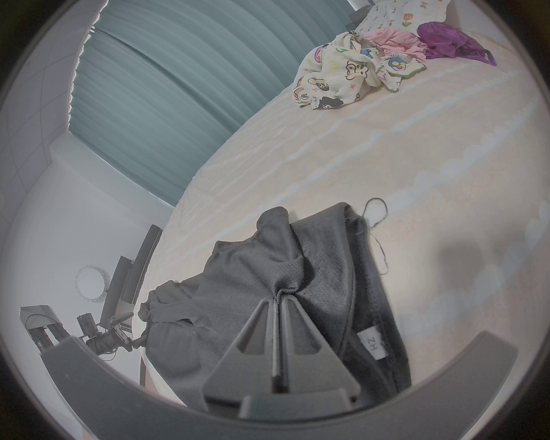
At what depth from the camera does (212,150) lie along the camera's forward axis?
5.027 feet

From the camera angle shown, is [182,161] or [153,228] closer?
[182,161]

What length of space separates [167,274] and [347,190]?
506mm

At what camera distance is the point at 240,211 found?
23.8 centimetres

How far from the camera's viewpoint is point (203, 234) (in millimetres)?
308

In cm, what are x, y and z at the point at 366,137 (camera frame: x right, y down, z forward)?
(10.1, -9.1, 13.5)

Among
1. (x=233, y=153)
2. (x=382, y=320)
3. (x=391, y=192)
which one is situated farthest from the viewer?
(x=233, y=153)

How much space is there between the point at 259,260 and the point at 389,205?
4.32 inches

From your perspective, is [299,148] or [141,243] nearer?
[299,148]

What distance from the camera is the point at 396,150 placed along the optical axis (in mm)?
104

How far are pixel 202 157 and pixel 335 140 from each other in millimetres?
1847

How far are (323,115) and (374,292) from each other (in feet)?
0.91

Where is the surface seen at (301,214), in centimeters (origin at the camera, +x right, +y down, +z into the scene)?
(2.7, -0.6, 14.7)

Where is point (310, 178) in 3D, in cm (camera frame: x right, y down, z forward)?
(4.2, -4.8, 16.4)

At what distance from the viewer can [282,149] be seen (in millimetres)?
256

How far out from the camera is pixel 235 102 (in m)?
1.14

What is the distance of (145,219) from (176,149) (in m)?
1.24

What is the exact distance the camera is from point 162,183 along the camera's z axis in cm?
187.0

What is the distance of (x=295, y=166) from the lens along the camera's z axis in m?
0.20

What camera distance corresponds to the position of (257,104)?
1.16 metres

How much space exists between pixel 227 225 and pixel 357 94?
0.30m

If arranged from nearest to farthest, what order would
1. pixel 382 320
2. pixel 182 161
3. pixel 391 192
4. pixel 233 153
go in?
pixel 382 320 < pixel 391 192 < pixel 233 153 < pixel 182 161
